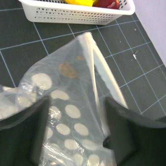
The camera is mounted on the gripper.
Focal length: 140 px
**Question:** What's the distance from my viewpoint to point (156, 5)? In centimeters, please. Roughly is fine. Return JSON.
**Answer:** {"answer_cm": 56}

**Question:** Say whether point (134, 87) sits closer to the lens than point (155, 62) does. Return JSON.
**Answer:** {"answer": true}

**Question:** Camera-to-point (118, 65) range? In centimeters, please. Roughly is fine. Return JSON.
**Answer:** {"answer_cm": 46}

